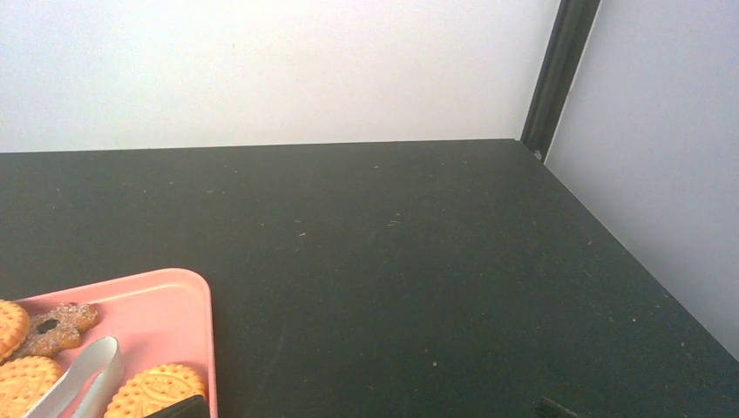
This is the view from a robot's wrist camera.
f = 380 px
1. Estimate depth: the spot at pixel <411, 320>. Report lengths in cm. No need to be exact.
26 centimeters
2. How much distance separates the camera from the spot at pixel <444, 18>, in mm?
387 millimeters
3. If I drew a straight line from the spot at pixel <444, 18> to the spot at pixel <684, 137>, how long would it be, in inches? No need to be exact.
9 inches
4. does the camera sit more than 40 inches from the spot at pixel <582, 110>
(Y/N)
N
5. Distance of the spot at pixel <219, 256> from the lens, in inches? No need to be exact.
12 inches
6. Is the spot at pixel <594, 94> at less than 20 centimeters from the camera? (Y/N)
N
